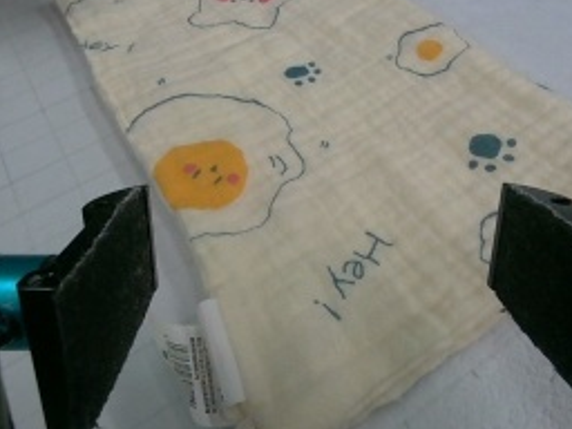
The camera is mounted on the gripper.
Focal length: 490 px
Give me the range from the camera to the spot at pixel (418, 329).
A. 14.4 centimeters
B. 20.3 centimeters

A

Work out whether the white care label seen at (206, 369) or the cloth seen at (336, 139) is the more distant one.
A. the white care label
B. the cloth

B

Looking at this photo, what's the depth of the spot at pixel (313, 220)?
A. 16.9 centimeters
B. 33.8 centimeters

A

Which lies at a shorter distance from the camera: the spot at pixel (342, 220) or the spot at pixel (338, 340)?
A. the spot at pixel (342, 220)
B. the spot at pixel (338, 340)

B

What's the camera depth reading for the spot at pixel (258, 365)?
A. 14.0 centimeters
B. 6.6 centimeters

A

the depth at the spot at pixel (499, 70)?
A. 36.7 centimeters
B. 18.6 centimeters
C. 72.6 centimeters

B

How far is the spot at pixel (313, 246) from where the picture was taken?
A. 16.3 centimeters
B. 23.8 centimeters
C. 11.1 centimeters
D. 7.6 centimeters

A

